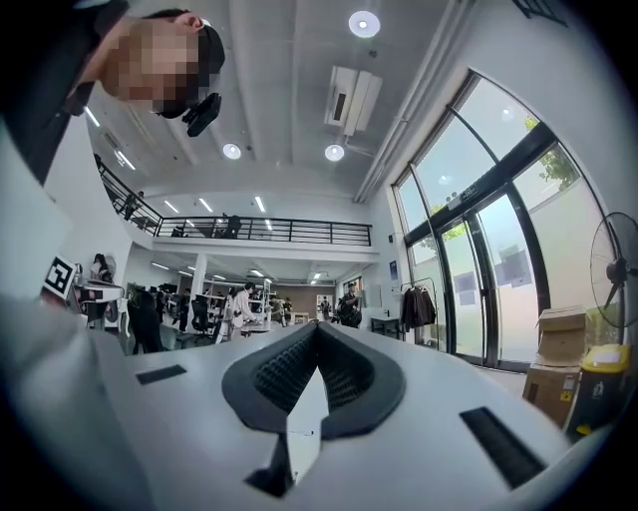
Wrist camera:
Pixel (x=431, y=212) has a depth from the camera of 2.7 m.
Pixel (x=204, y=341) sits 2.7 m from the camera.
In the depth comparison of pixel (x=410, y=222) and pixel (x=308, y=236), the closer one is pixel (x=410, y=222).
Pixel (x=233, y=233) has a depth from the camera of 4.5 m.
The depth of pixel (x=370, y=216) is 4.9 m.
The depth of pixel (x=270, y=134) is 4.0 m.
